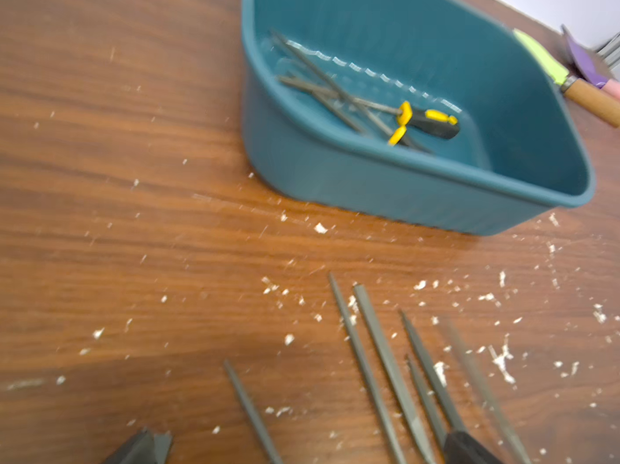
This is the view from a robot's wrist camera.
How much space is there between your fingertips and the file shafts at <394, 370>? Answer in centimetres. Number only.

9.6

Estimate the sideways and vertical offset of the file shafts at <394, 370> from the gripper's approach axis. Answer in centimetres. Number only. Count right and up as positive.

(5.7, -3.9)

